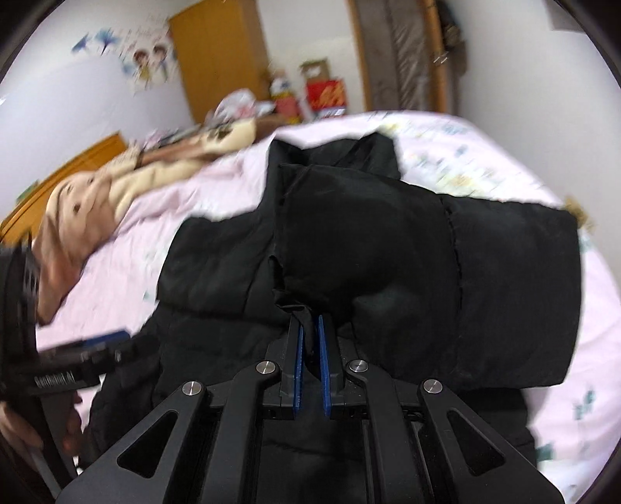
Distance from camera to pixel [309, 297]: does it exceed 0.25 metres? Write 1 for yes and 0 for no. 0
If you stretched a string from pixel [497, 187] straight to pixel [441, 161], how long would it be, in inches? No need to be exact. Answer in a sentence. The distance from pixel [497, 187] to pixel [441, 161] is 6 inches.
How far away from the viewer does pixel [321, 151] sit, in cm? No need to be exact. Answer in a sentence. Measured from the camera, pixel [321, 151] is 49 centimetres away.
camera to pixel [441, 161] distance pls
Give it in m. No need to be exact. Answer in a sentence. Relative to the camera, pixel [441, 161] sits at a depth of 0.44 metres.
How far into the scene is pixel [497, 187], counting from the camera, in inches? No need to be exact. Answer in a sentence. The estimated depth of pixel [497, 187] from the camera is 12 inches.
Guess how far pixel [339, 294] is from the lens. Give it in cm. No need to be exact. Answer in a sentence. The camera is separated from pixel [339, 294] by 12 centimetres.
